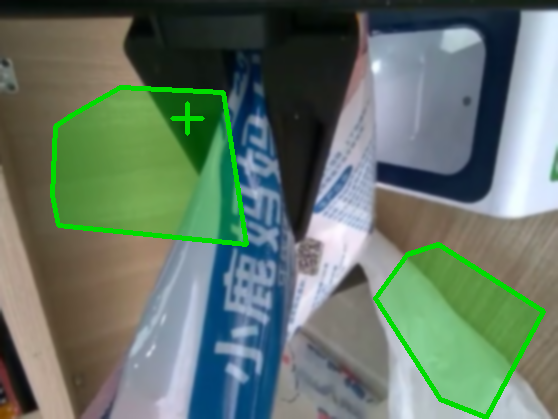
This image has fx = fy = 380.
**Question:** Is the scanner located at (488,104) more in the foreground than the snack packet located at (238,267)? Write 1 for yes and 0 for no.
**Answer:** 0

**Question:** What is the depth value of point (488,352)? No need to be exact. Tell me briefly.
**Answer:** The distance from the camera to point (488,352) is 0.22 m.

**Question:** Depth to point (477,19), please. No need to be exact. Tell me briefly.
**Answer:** Looking through the camera, point (477,19) is about 0.15 m away.

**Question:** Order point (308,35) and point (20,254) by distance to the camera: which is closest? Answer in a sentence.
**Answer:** When point (308,35) and point (20,254) are compared by distance to the camera, the closer is point (308,35).

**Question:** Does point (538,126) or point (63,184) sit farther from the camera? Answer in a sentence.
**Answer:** In terms of distance to the camera, between point (538,126) and point (63,184) the larger belongs to point (63,184).

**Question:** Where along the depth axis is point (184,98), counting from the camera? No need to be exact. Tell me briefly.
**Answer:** In camera coordinates, point (184,98) has a depth of 0.07 m.

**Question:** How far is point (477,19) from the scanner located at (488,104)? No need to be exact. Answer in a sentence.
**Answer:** Taking depth into account, point (477,19) and the scanner located at (488,104) are 0.03 m apart.

